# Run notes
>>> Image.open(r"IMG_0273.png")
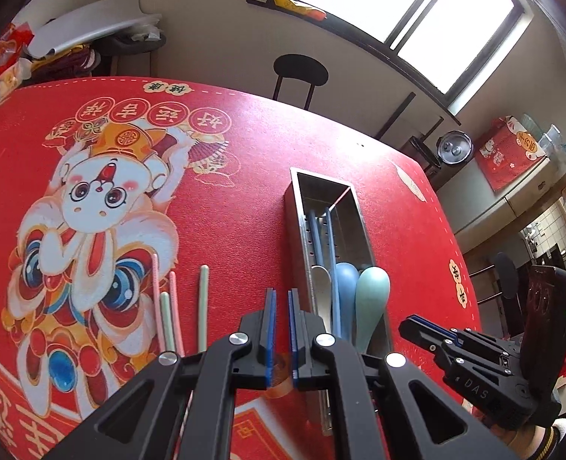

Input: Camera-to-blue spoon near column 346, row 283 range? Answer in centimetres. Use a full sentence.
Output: As far as I can tell, the blue spoon near column 346, row 283 is 23.7 cm from the camera.
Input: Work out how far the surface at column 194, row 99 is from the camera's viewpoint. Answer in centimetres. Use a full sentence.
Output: Along the camera's viewing axis, the surface at column 194, row 99 is 35.1 cm out.
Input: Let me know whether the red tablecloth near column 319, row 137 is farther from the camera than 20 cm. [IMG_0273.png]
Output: yes
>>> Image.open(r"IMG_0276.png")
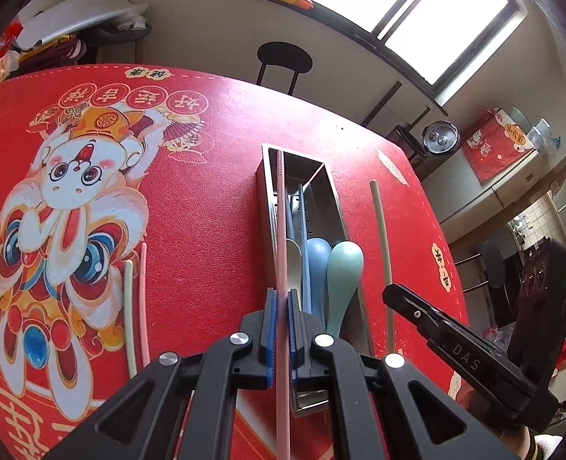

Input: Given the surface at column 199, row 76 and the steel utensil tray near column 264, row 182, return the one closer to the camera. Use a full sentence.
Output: Measured from the camera, the closer of the surface at column 199, row 76 and the steel utensil tray near column 264, row 182 is the steel utensil tray near column 264, row 182.
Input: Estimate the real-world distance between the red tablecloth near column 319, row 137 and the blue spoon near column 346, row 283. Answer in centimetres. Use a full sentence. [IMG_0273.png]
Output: The segment joining the red tablecloth near column 319, row 137 and the blue spoon near column 346, row 283 has a length of 31.1 cm.
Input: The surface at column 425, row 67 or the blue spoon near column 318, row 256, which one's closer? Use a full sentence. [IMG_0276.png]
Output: Comparing the blue spoon near column 318, row 256 and the surface at column 425, row 67, the smaller distance from the camera belongs to the blue spoon near column 318, row 256.
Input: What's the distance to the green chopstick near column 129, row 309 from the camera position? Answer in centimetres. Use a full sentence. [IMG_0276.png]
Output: Seen from the camera, the green chopstick near column 129, row 309 lies at a depth of 15.2 cm.
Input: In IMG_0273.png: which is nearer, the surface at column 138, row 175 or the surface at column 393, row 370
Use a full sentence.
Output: Comparing the surface at column 138, row 175 with the surface at column 393, row 370, the nearer to the camera is the surface at column 393, row 370.
